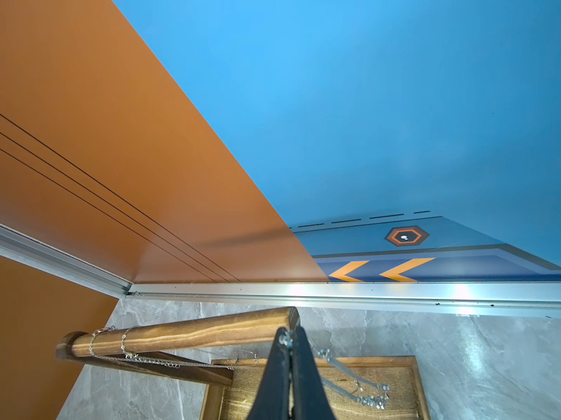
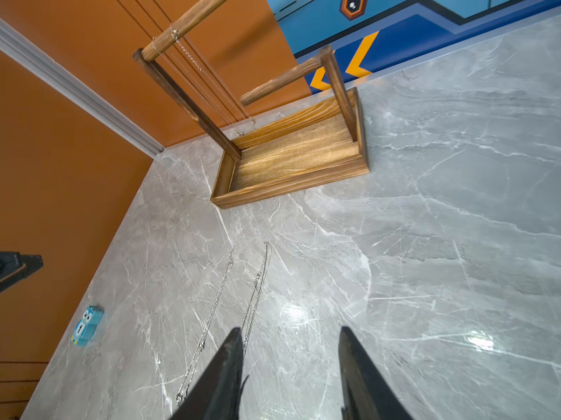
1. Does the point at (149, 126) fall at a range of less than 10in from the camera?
Nope.
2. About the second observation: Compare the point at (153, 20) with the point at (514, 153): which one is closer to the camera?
point at (514, 153)
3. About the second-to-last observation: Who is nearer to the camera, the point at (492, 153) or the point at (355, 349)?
point at (492, 153)
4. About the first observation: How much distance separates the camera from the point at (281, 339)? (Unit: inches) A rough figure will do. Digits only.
3
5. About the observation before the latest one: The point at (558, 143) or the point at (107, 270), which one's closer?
point at (558, 143)
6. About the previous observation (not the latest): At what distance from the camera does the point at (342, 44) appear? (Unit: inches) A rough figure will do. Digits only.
5
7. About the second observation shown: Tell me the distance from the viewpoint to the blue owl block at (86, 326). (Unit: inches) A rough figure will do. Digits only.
22
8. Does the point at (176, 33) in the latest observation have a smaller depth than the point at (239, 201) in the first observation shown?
Nope.
